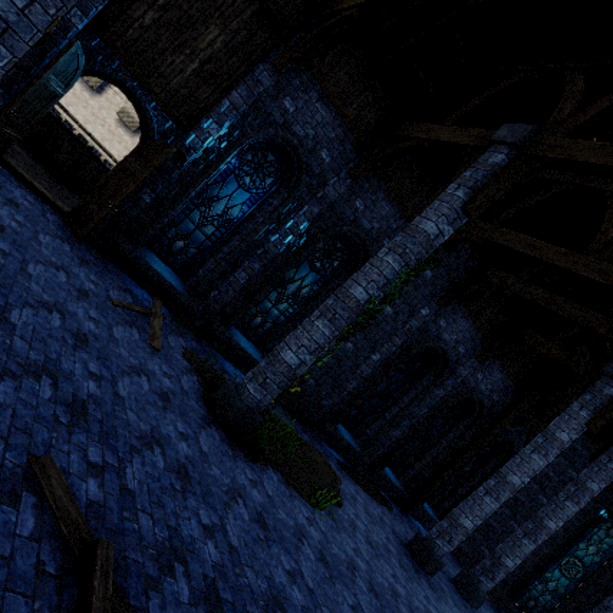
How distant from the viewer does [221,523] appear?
5.14 m

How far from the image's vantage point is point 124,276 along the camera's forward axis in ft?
31.4

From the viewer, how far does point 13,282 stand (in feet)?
16.9

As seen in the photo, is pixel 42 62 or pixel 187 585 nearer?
pixel 187 585

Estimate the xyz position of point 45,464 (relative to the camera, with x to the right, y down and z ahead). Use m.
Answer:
(-2.02, 1.21, 3.38)

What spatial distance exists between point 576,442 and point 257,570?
61.1 ft

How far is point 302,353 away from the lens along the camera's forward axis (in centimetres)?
777

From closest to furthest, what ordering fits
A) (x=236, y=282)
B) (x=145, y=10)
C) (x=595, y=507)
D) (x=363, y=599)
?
(x=363, y=599)
(x=145, y=10)
(x=236, y=282)
(x=595, y=507)

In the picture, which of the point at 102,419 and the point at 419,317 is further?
the point at 419,317

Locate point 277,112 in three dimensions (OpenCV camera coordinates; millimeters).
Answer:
(-656, -4175, 9716)

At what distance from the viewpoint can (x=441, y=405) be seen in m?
15.9

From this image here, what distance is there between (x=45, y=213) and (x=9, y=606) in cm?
755

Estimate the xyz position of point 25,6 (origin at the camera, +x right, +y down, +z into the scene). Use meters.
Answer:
(-3.01, -3.21, 4.50)

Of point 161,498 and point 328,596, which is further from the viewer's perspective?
point 328,596

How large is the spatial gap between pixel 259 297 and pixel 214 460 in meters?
5.33

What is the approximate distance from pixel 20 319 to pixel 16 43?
3.01 m

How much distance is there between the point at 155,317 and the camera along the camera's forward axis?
8.57 metres

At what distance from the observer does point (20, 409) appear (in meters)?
3.63

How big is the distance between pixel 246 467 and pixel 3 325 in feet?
13.7

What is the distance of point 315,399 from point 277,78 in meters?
8.60

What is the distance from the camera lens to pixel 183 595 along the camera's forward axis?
371cm

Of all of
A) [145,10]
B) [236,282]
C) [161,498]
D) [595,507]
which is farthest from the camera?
[595,507]

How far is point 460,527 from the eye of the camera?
1236 cm
